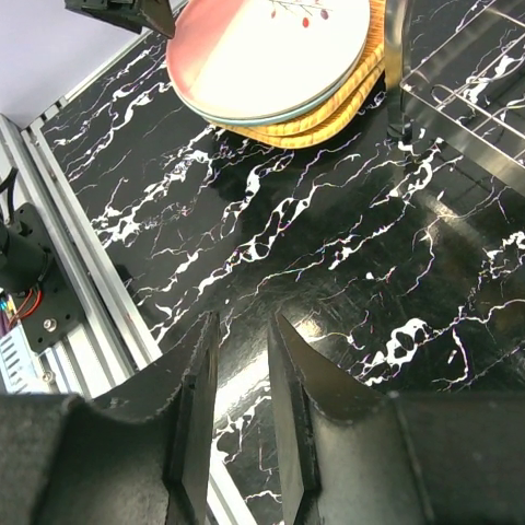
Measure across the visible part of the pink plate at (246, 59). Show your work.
True span ≈ 19.5 cm
Opposite edges: (166, 60), (354, 60)
Apparent span = 354 - 166 = 188 px
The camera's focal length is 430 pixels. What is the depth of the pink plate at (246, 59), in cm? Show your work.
Distance = focal length · true span / apparent span = 430 · 19.5 / 188 = 44.6 cm
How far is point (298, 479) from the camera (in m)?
0.078
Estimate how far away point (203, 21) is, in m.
0.474
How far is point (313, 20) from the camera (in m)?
0.427
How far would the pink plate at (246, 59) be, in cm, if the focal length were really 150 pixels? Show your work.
Distance = focal length · true span / apparent span = 150 · 19.5 / 188 = 15.6 cm
